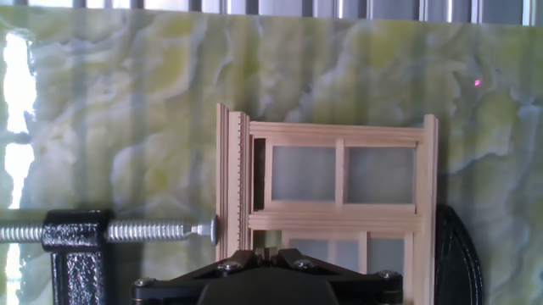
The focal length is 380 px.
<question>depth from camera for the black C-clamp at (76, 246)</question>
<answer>244 millimeters</answer>
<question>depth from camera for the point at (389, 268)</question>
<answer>273 millimeters</answer>
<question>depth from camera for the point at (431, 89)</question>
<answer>276 millimeters</answer>
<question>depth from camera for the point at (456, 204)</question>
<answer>281 millimeters</answer>
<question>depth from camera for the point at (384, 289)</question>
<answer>117 millimeters</answer>
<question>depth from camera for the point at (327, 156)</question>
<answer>271 millimeters</answer>
